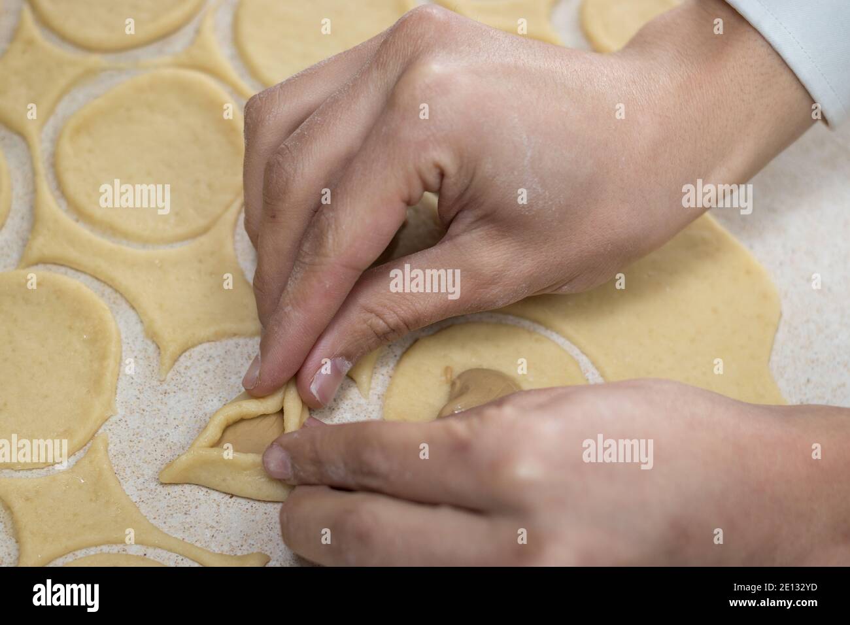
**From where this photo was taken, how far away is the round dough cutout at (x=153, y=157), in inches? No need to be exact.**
17 inches

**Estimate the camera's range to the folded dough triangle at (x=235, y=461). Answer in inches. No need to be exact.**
14 inches

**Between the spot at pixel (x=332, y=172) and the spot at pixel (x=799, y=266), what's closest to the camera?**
the spot at pixel (x=332, y=172)

